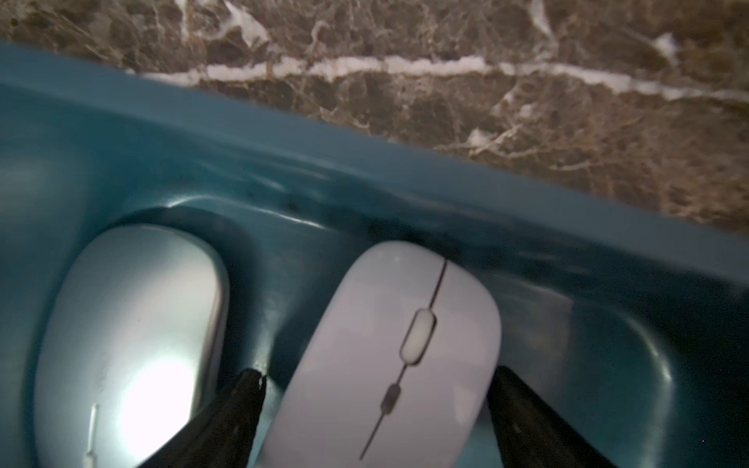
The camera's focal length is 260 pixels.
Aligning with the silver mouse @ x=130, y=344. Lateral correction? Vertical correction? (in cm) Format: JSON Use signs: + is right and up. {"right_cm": -7.9, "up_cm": 2.0}
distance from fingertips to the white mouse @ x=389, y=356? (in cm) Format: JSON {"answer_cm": 2.8}
